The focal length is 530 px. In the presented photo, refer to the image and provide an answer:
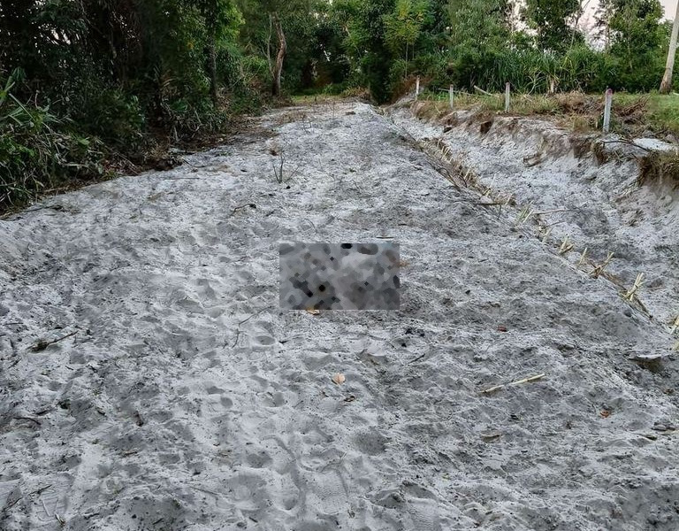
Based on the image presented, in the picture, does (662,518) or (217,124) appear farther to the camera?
(217,124)

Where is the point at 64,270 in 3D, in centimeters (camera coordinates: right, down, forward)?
(-176, 3, 336)

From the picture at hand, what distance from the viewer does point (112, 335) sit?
2.64m

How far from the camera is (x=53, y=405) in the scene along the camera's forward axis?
2.15 meters

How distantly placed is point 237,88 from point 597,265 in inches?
379

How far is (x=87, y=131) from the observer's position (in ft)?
18.3

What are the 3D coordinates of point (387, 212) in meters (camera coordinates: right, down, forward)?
(0.40, -0.43, 4.34)

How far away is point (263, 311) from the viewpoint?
294 cm

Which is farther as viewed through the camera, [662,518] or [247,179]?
[247,179]

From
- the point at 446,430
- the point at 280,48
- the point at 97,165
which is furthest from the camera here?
the point at 280,48

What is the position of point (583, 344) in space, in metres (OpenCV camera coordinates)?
(1.23, 0.40, 2.64)

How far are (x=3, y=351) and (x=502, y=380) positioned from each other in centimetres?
233

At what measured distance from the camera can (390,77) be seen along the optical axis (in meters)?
15.7

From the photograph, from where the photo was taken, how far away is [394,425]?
2109 millimetres

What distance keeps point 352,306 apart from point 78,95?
4.33m

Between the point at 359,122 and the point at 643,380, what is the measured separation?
6968 mm

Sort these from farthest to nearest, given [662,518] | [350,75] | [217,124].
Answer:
[350,75]
[217,124]
[662,518]

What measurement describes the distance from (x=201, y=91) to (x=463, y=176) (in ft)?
13.3

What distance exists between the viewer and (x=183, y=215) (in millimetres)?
4289

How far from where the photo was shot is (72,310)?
2910 millimetres

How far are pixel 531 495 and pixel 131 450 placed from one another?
1.42 meters

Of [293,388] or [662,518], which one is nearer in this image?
[662,518]

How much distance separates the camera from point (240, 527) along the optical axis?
164 centimetres
